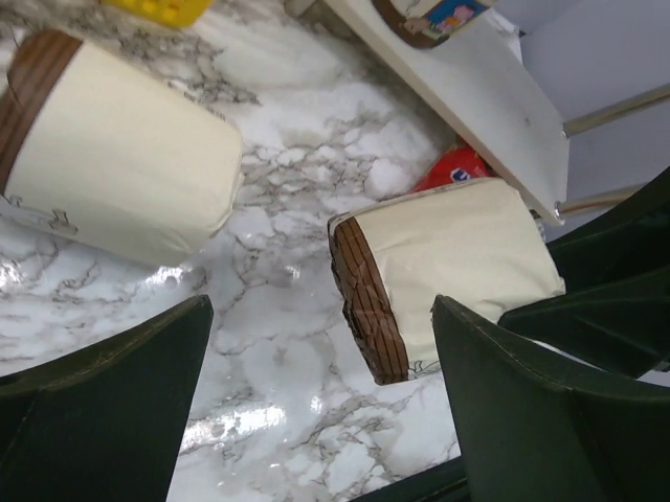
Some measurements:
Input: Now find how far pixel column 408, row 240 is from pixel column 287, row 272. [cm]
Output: 18.0cm
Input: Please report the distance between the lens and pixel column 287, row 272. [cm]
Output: 37.9cm
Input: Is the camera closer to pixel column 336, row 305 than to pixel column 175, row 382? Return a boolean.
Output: false
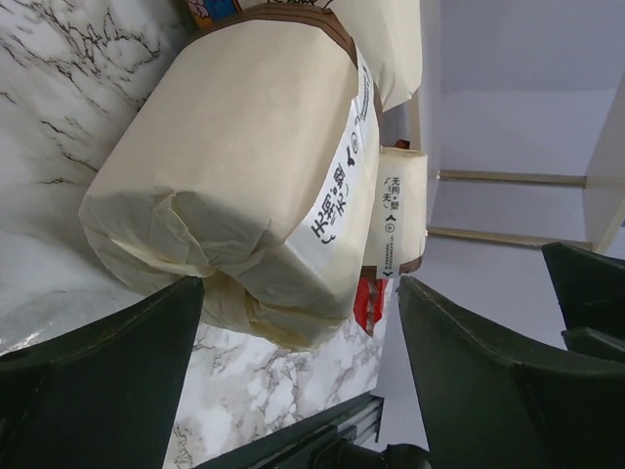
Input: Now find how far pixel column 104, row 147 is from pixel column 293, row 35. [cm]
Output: 9.6cm
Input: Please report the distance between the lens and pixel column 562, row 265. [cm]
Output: 26.4cm
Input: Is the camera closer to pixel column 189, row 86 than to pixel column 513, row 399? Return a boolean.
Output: false
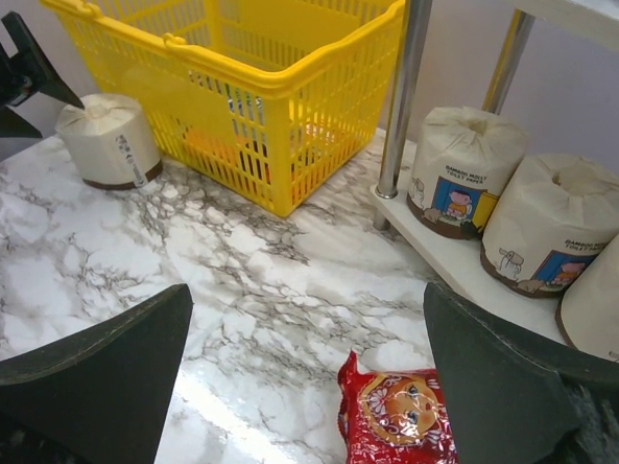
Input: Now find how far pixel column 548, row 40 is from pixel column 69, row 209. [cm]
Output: 70.7cm
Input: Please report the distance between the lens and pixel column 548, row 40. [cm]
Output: 51.3cm
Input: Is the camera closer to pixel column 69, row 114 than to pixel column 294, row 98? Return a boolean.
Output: false
